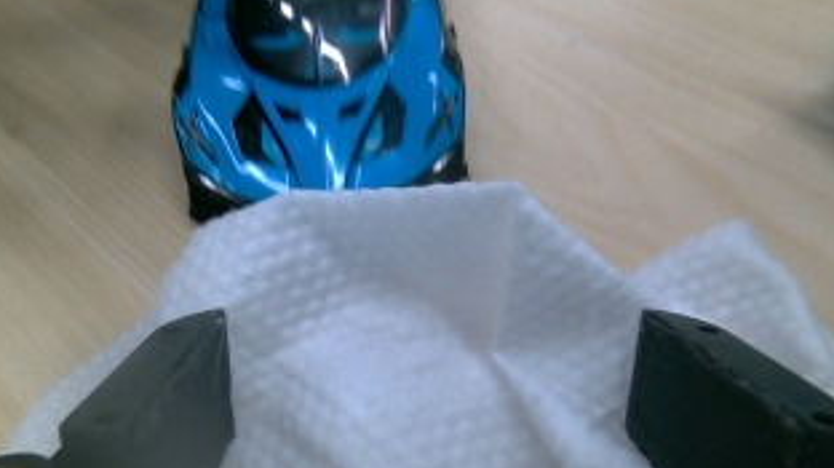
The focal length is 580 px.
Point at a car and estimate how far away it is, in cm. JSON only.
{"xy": [319, 94], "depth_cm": 12.8}
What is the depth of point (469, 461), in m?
0.087
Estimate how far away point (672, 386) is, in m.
0.079
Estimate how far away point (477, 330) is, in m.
0.098
